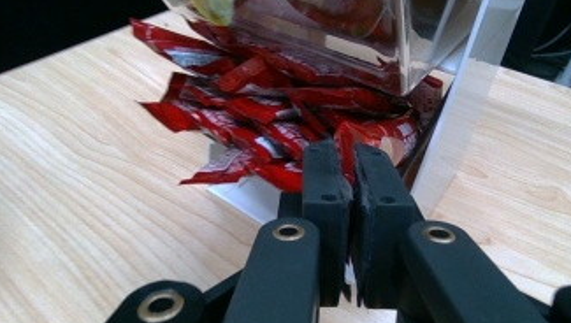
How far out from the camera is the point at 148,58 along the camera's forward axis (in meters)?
0.421

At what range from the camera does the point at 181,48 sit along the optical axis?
181 millimetres

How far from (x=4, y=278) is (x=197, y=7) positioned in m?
0.195

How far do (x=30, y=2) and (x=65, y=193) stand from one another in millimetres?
731

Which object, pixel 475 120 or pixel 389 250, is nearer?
pixel 389 250

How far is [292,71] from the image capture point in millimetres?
144

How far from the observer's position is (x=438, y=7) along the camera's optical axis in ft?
0.433

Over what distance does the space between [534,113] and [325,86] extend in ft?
0.924

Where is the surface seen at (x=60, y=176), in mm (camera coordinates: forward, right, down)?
(292, -166, 11)

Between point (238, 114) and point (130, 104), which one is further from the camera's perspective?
point (130, 104)

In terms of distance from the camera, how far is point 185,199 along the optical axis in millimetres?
271

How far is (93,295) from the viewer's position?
0.724 feet

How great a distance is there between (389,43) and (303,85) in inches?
1.91

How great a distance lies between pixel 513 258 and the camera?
225mm

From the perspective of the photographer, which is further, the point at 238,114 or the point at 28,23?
the point at 28,23

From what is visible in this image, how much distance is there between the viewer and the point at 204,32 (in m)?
0.172

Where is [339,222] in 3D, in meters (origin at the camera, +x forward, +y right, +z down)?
(0.080, 0.012, 0.013)

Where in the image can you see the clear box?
(325, 11)
